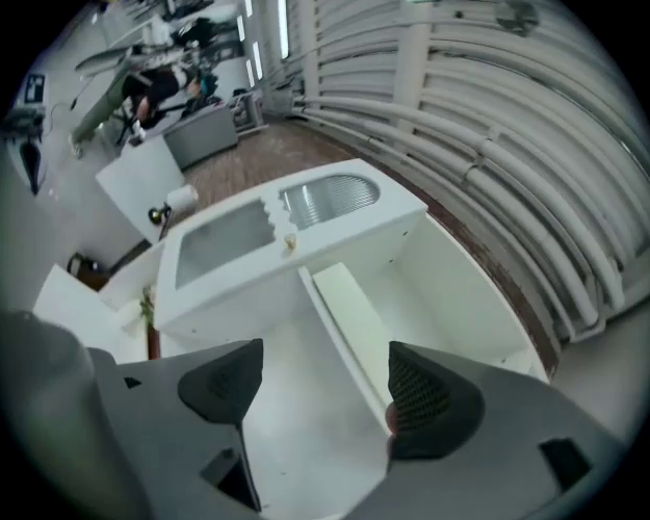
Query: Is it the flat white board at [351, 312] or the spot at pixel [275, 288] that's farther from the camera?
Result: the spot at pixel [275, 288]
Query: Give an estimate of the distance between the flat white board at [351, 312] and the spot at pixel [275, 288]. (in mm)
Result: That's roughly 161 mm.
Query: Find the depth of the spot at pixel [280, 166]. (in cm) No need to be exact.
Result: 119 cm from the camera.
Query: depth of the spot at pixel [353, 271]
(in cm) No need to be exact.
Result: 41 cm or so.
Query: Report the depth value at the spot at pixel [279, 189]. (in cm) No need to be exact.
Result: The spot at pixel [279, 189] sits about 39 cm away.
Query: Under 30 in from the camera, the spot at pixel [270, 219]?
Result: Yes.
